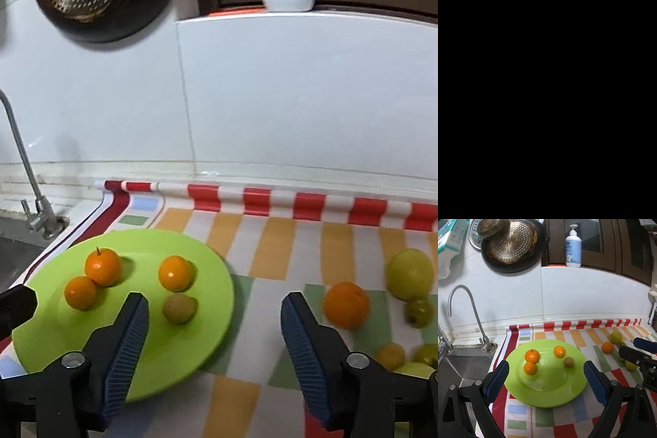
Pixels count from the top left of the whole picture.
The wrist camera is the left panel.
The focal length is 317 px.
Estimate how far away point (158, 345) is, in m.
0.248
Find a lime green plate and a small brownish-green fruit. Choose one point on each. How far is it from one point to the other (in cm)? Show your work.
Lime green plate: pixel (210, 313), depth ~ 26.4 cm
Small brownish-green fruit: pixel (179, 307), depth ~ 26.0 cm
Gap across the image ~ 2.7 cm
Depth gap = 26.4 - 26.0 = 0.4 cm
Distance = sqrt(gap across the image**2 + depth gap**2) = sqrt(2.7**2 + 0.4**2) = 2.7 cm
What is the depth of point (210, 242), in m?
0.372
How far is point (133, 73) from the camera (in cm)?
37.1
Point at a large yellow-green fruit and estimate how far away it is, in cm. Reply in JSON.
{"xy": [410, 272], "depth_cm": 24.4}
